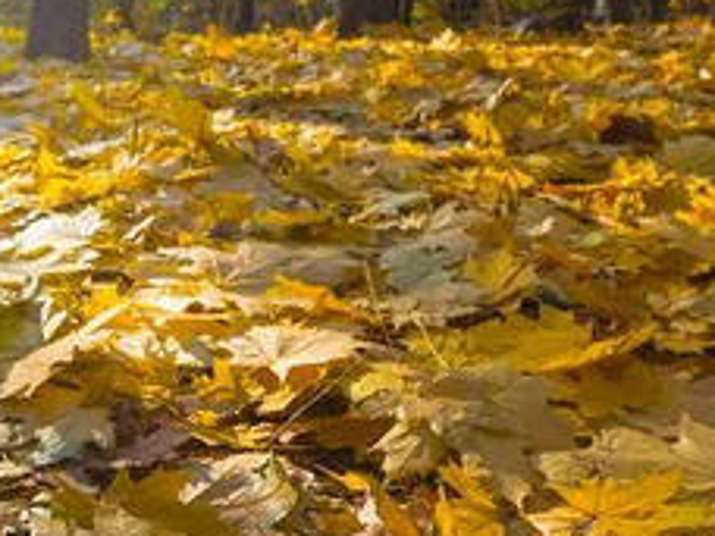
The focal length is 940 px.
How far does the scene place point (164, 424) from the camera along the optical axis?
3.58ft

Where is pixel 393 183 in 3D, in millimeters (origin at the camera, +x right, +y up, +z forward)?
(69, 182, 2008)

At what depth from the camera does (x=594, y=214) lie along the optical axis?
5.77ft

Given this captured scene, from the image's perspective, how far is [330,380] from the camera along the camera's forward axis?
3.73 ft

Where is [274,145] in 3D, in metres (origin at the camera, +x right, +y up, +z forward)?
(-0.21, 0.30, 2.28)

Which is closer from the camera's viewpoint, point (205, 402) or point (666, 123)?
point (205, 402)

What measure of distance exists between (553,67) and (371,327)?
275 cm

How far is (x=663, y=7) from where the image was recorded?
815 inches

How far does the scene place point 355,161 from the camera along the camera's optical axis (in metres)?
2.14

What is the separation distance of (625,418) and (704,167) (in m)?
0.96

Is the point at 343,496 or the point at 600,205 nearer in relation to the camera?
the point at 343,496

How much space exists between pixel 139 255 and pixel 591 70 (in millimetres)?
2611

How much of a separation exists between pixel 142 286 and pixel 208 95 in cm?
196

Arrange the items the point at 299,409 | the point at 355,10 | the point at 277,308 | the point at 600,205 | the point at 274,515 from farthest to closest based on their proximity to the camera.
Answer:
the point at 355,10 > the point at 600,205 > the point at 277,308 > the point at 299,409 > the point at 274,515

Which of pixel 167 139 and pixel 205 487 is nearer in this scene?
pixel 205 487

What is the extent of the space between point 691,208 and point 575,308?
45 centimetres

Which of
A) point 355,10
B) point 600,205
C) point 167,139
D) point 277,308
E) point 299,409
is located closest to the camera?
point 299,409

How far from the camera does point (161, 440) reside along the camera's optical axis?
1.06 m

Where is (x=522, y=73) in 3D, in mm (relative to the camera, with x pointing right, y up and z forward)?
(588, 719, 3513)

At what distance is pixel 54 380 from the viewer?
1126 millimetres

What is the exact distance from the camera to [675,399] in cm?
115

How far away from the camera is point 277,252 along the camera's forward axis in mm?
1461

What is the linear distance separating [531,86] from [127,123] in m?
1.38
